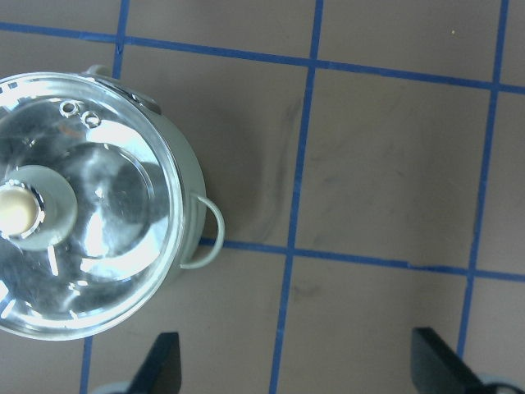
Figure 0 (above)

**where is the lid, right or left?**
left

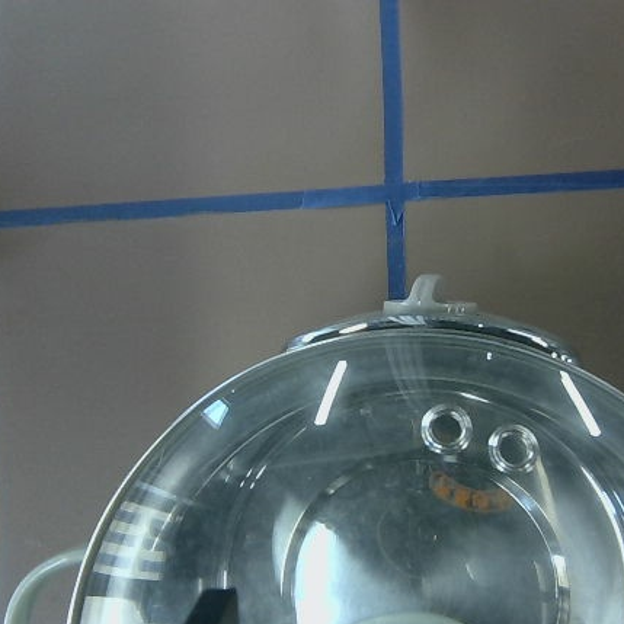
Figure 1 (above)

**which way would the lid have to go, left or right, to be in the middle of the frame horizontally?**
left

